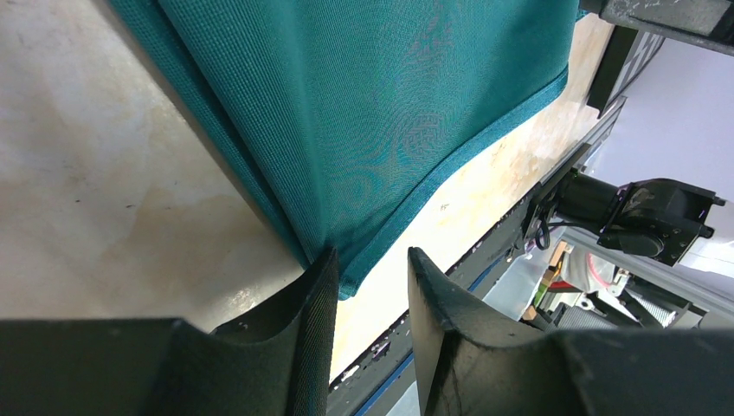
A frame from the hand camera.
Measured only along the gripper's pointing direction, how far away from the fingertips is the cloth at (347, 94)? ~2.1 cm
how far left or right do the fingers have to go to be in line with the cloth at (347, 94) 0.8 cm left
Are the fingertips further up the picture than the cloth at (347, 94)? no
